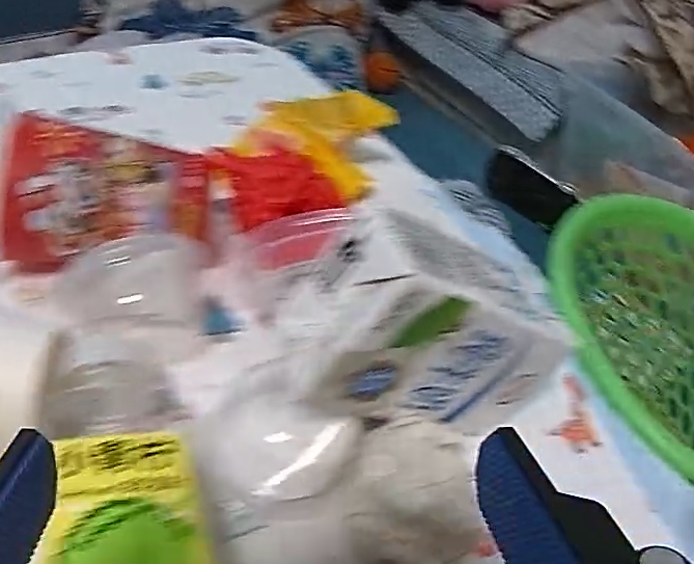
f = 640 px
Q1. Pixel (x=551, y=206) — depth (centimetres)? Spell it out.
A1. Ninety-five centimetres

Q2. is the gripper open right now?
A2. Yes, it's open.

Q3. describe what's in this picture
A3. A blurry view of a patterned white surface cluttered with clear plastic containers, colorful packaging and a white carton, with a basket off to the right and more clutter behind.

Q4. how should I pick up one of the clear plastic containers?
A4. Grip it lightly by the sides, since thin plastic can crush easily.

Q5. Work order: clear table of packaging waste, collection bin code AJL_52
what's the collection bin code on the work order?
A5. The collection bin code is AJL_52.

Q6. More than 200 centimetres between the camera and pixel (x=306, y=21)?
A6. No

